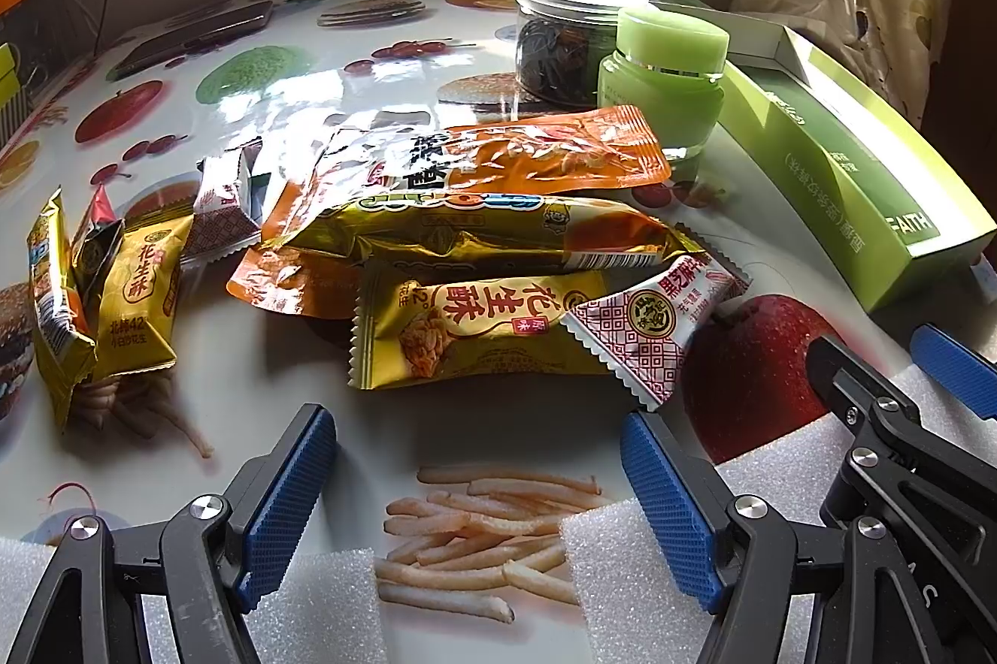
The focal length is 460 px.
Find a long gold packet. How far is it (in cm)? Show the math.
Pixel: (416, 333)
Edge pixels: (354, 327), (561, 327)
Size in pixels = 561 − 354 = 207 px
Physical size ≈ 5.6 cm
Distance from the camera = focal length × physical size ÷ size in pixels = 460 × 5.6 ÷ 207 = 12.4 cm
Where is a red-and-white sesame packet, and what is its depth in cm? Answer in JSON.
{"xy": [637, 329], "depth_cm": 11.7}
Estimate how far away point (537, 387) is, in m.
0.13
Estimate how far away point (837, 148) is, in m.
0.22
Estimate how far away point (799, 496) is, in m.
0.10
